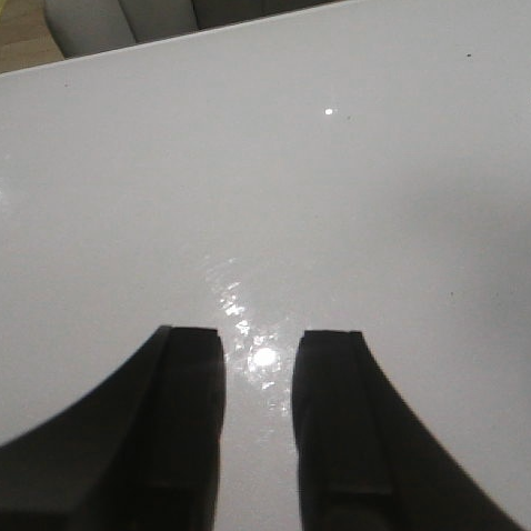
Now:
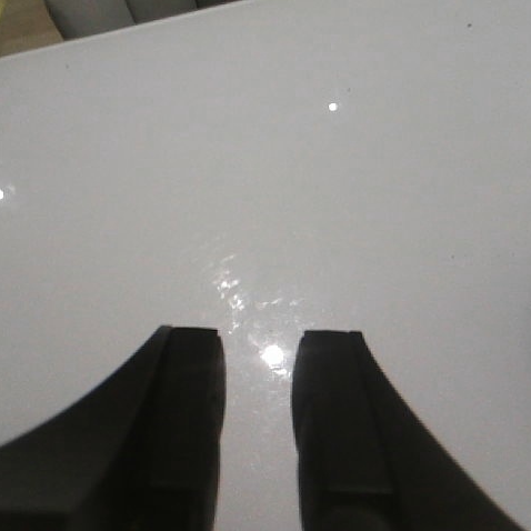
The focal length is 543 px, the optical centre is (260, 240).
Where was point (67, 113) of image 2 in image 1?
[64, 132]
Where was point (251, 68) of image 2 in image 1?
[251, 89]
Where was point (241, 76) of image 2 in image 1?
[241, 97]
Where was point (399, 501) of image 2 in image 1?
on the gripper
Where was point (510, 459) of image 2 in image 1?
[508, 506]
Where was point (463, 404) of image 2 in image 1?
[462, 448]
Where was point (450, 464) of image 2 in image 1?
on the gripper
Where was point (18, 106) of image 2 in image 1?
[15, 122]
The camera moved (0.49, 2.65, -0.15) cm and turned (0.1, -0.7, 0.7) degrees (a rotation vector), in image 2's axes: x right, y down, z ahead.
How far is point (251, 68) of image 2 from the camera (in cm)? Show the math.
In image 1: (251, 89)
Lens distortion: small
Corrected for the turn = (251, 89) rotated by (-0.1, 0.7, -0.7) degrees = (256, 90)
Parallax in y = 90 - 68 = 22 px
Pixels from centre = 90 - 240 = -150 px
Depth = (focal length × move down - pixels from centre × move ahead) / parallax = (543 × 2.65 - (-150) × (-0.15)) / 22 = (1438.95 - 22.5) / 22 = 1416.45 / 22 = 64.4 cm
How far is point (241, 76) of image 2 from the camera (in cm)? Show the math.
In image 1: (241, 97)
Lens distortion: small
Corrected for the turn = (241, 97) rotated by (-0.1, 0.7, -0.7) degrees = (246, 98)
Parallax in y = 98 - 76 = 22 px
Pixels from centre = 98 - 240 = -142 px
Depth = (focal length × move down - pixels from centre × move ahead) / parallax = (543 × 2.65 - (-142) × (-0.15)) / 22 = (1438.95 - 21.3) / 22 = 1417.65 / 22 = 64.4 cm
